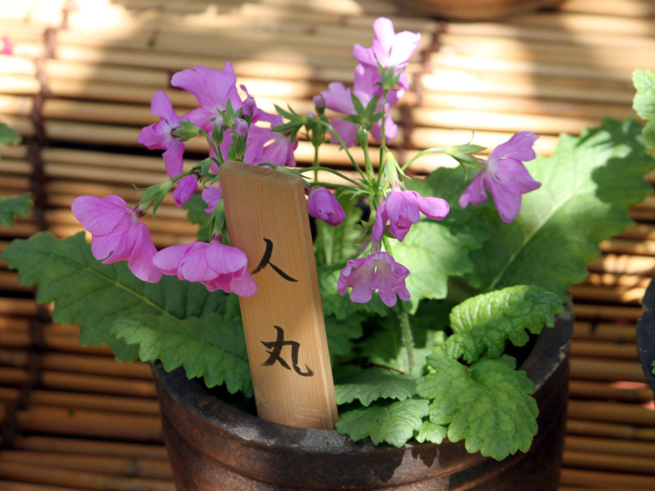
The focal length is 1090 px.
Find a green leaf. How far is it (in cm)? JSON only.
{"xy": [193, 347], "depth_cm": 39.5}
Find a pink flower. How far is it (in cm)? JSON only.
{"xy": [209, 266], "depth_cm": 33.7}
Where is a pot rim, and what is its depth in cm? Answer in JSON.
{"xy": [331, 439], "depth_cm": 36.9}
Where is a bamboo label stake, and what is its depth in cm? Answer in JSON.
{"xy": [279, 296], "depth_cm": 36.7}
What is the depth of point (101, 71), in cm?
55.7
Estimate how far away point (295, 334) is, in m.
0.371
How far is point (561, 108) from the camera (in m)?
0.529
